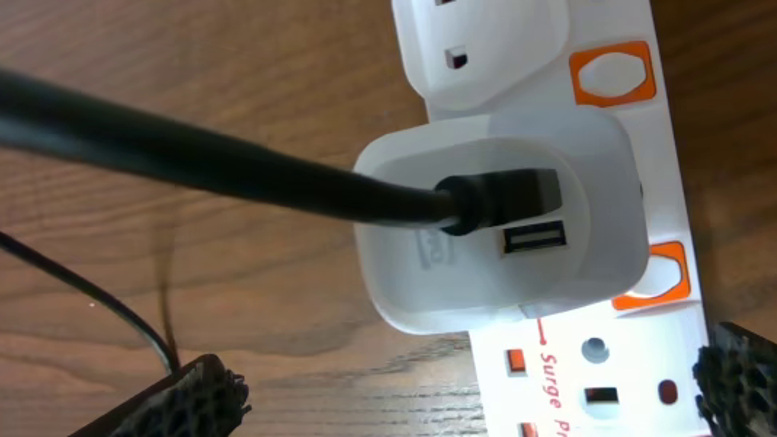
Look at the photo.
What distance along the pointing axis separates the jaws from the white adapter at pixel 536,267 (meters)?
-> 0.013 metres
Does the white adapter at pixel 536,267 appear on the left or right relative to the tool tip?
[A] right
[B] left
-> A
